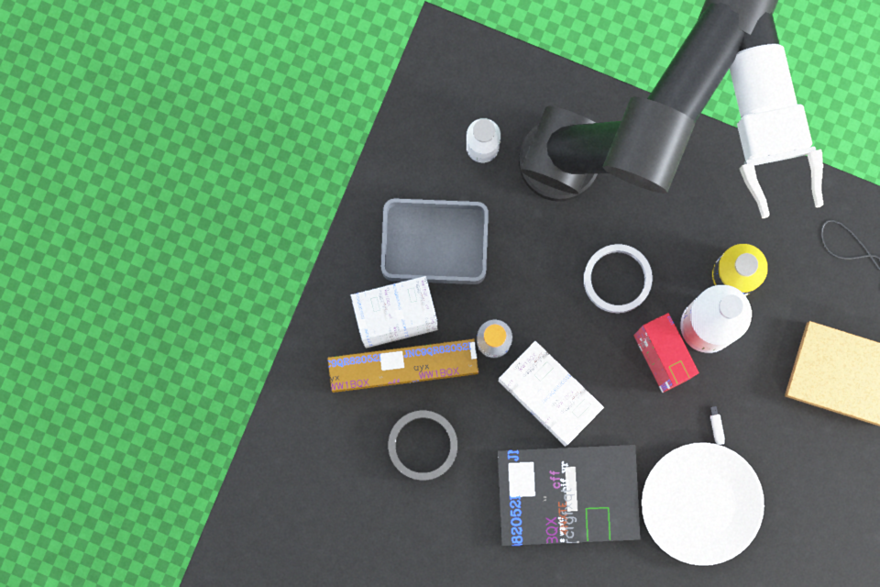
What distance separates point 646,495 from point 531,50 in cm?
63.8

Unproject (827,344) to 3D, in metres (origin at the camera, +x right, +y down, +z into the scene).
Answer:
(0.530, 0.070, 3.502)

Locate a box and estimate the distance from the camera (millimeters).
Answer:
(394, 312), 3379 millimeters

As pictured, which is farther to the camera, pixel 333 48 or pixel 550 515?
pixel 333 48

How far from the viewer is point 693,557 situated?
348.6cm

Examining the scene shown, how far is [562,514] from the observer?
3493 millimetres

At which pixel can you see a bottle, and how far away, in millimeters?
(741, 268), 3405 millimeters

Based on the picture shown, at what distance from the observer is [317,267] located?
11.632 ft

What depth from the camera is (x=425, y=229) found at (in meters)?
3.546

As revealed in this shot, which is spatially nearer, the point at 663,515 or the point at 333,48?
the point at 663,515

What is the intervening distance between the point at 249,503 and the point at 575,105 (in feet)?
2.335

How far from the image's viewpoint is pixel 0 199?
433.1cm

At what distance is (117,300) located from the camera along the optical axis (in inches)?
169.87

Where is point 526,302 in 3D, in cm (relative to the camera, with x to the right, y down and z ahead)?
(12.0, 1.2, 354.0)

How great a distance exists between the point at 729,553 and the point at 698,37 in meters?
0.741

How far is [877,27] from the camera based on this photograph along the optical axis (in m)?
4.352

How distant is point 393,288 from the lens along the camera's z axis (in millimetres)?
3382

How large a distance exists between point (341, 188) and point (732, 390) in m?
1.033
